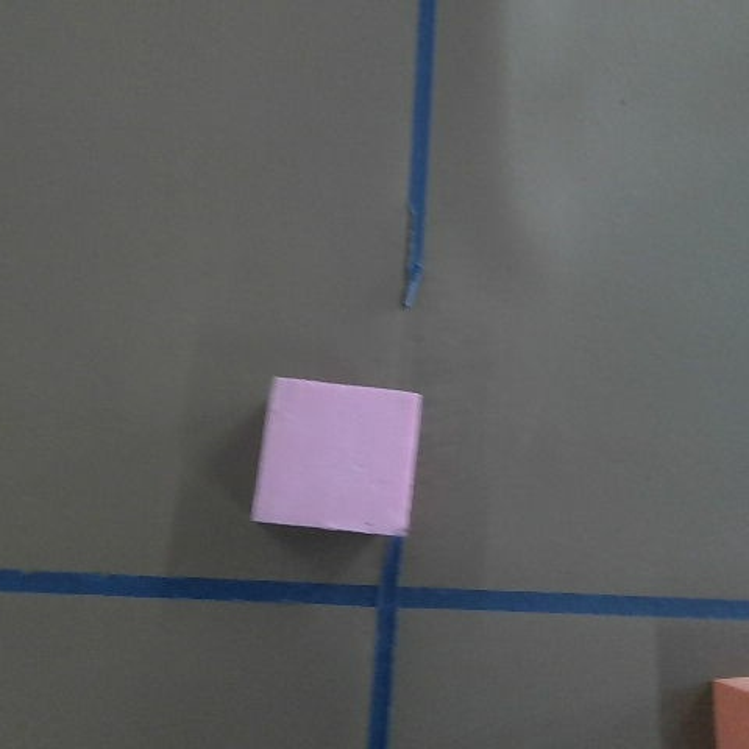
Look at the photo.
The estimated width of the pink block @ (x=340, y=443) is 0.06 meters.
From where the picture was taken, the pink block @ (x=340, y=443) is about 0.29 meters away.
